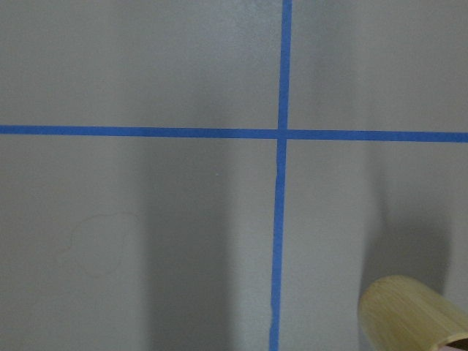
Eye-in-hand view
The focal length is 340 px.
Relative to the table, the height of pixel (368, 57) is 0 mm.
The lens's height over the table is 356 mm.
